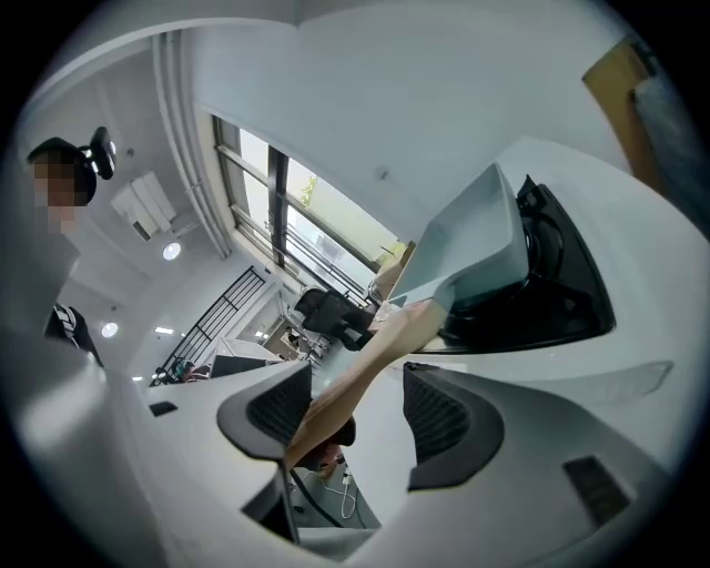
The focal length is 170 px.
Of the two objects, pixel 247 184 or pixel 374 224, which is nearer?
pixel 374 224

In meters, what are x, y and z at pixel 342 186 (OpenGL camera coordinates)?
(-0.126, 0.853, -1.403)

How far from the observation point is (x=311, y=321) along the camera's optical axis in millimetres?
1486

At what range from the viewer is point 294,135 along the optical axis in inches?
47.01

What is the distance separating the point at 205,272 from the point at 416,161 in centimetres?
686.6

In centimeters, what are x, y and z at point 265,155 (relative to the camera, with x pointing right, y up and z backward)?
(-133.6, 184.9, -196.0)

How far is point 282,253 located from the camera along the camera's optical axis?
3.73m

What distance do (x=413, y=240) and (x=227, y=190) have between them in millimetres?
4477

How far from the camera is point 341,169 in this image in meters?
1.27

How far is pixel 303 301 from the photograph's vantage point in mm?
1415

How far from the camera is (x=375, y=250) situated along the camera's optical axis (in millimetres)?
2239

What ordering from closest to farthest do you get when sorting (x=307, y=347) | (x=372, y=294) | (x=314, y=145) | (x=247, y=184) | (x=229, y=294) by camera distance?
(x=314, y=145) → (x=372, y=294) → (x=247, y=184) → (x=307, y=347) → (x=229, y=294)

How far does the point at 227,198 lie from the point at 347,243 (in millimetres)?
3733

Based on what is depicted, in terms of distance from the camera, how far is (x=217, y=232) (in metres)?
4.10

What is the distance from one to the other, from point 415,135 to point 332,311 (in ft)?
4.86

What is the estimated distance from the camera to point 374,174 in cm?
117.2

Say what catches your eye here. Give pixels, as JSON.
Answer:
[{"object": "handle", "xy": [367, 354]}]

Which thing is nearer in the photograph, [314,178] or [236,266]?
[314,178]
